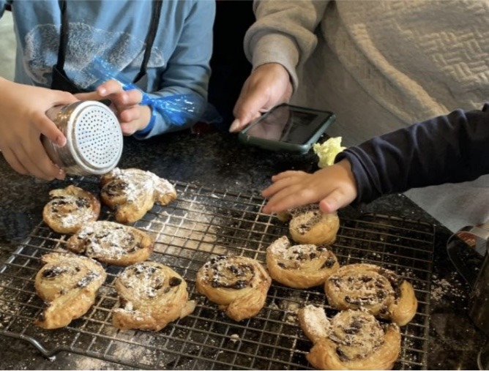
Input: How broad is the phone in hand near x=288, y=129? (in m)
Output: 0.065 m
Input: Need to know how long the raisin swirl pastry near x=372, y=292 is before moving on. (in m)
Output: 0.099 m
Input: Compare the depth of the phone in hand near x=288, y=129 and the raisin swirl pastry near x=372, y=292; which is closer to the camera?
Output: the raisin swirl pastry
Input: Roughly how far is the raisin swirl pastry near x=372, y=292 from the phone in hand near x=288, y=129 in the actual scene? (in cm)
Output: 29.9 cm
